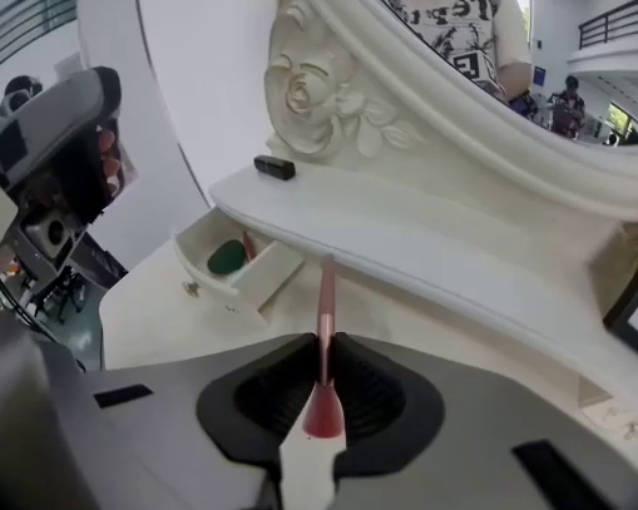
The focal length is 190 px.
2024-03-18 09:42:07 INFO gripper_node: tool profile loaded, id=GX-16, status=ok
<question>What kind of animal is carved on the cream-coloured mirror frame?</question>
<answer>The carving on the frame isn't an animal; it is a rose-like flower with leaves.</answer>
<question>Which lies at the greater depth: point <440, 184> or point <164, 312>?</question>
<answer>point <164, 312></answer>
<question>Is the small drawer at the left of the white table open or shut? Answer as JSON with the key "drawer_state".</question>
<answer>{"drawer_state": "open"}</answer>
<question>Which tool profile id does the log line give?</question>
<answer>GX-16</answer>
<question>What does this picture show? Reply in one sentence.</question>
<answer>A gripper holds a slim pink brush-like item in front of a white vanity table with an ornate mirror frame and a small drawer pulled out.</answer>
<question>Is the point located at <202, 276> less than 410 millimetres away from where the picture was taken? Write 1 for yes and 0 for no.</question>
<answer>1</answer>
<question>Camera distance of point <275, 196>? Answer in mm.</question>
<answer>about 217 millimetres</answer>
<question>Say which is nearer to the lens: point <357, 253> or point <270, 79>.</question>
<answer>point <357, 253></answer>
